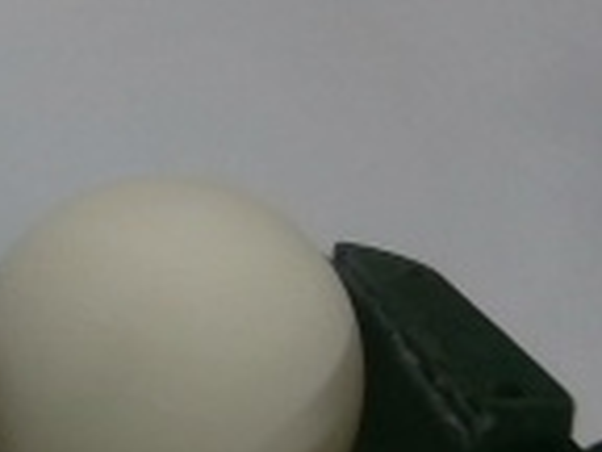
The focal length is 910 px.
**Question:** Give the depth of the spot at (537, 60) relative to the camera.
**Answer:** 41.9 centimetres

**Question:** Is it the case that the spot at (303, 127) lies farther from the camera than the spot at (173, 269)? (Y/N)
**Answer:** Y

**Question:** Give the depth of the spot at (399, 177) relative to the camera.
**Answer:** 33.1 centimetres

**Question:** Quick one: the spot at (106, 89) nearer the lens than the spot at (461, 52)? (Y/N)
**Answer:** Y

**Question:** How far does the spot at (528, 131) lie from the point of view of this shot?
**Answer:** 38.0 centimetres

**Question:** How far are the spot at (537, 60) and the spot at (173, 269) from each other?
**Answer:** 37.4 centimetres

